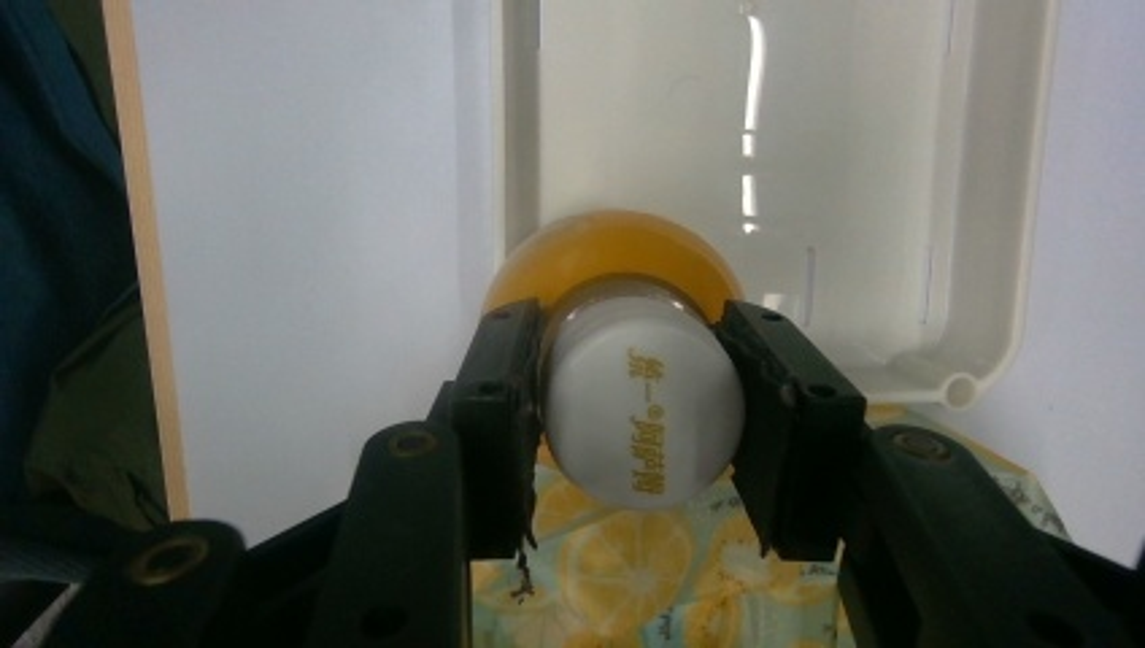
the white cap at (641,390) grip opening - 30 mm
nearer the camera, the white cap at (641,390) or the white plastic tray at (841,155) - the white cap
the bottle at (630,282) depth - 116 mm
